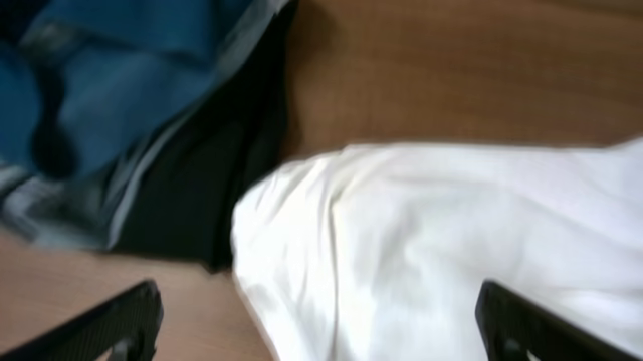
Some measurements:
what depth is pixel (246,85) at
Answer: approximately 23.7 centimeters
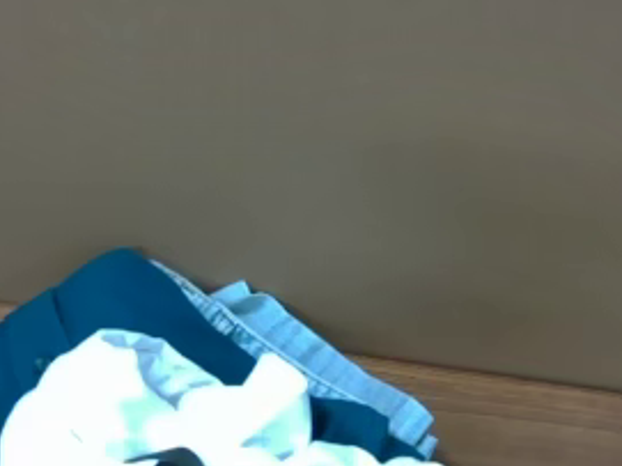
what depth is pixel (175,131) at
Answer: approximately 38.8 centimeters
